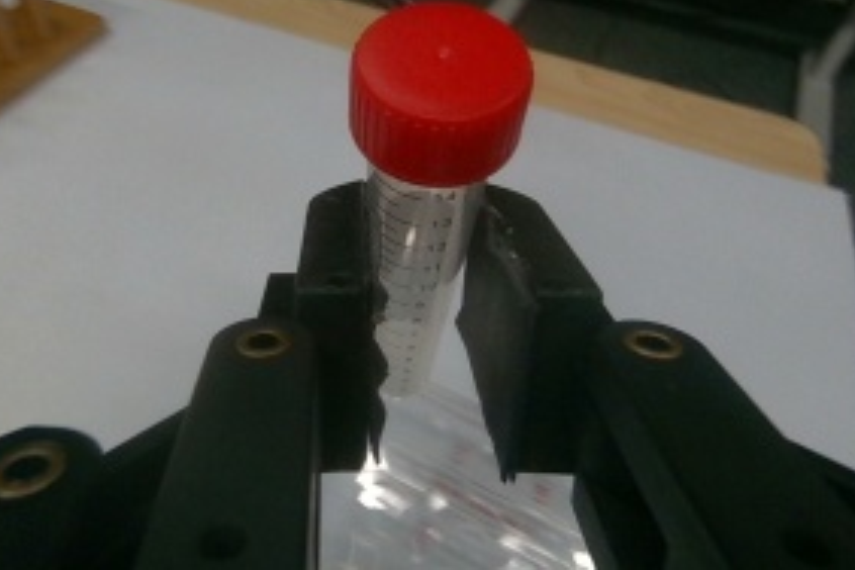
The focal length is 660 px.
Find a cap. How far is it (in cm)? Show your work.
Pixel: (441, 65)
Endpoints: (436, 186), (445, 4)
Size in the image = sqrt((445 - 436)^2 + (186 - 4)^2) = 182 px
Real size ≈ 1.8 cm
Depth = focal length * real size / size in the image = 660 * 1.8 / 182 = 6.5 cm
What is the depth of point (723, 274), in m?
0.327
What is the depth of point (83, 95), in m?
0.413
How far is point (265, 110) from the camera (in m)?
0.410
